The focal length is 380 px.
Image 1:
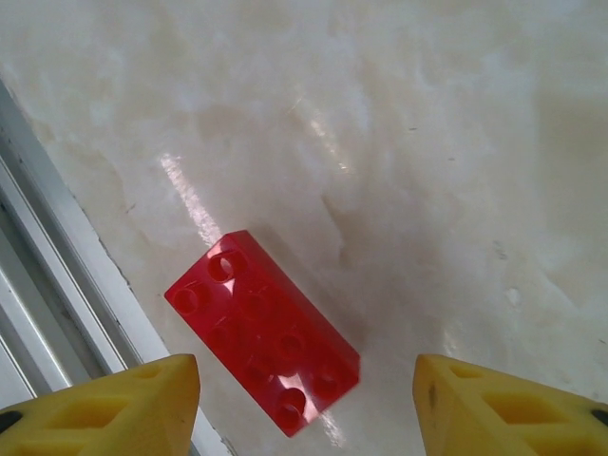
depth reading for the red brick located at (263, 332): 4.7 inches.
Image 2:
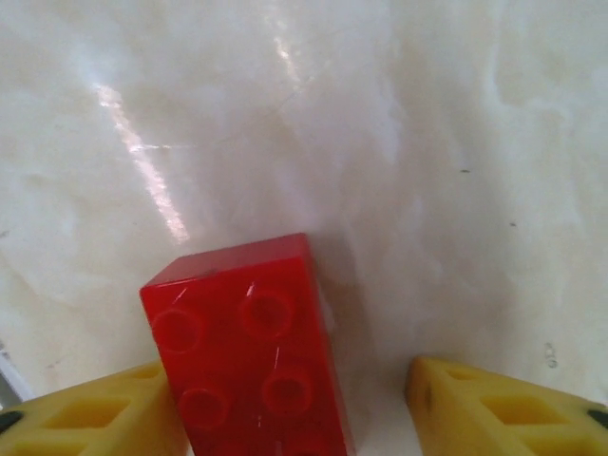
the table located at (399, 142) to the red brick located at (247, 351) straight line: 2.1 inches.
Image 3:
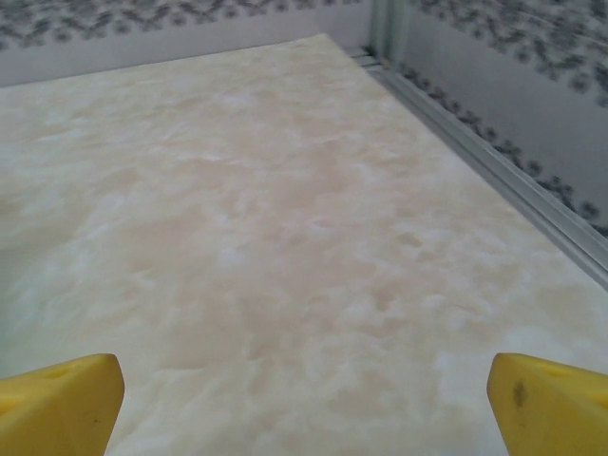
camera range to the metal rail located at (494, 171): 13.2 inches.
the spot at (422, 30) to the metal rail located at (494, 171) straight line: 8.1 inches.
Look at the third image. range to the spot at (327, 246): 9.0 inches.
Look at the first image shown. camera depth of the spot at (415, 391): 3.6 inches.
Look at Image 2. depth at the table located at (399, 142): 3.1 inches.
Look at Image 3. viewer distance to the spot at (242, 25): 17.1 inches.
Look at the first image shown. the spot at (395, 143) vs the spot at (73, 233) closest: The spot at (395, 143).
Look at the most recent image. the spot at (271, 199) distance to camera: 10.2 inches.
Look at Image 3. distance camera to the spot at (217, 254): 8.9 inches.
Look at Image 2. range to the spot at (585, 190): 3.1 inches.
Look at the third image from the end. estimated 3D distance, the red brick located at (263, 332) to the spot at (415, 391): 1.9 inches.
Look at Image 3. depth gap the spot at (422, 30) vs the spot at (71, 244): 7.6 inches.
